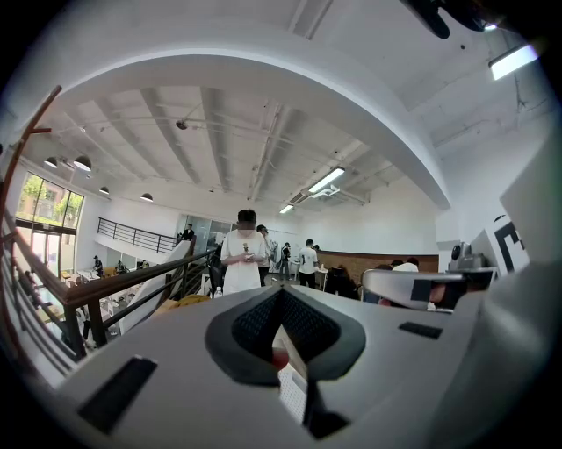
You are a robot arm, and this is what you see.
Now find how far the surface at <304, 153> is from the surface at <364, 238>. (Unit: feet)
8.9 ft
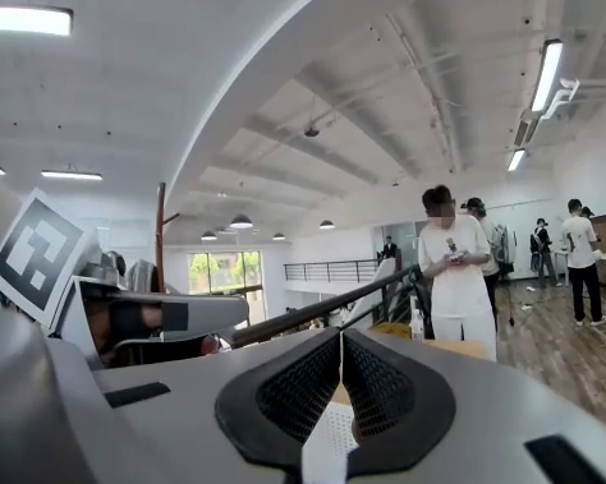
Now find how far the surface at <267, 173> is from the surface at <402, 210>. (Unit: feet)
13.6 ft
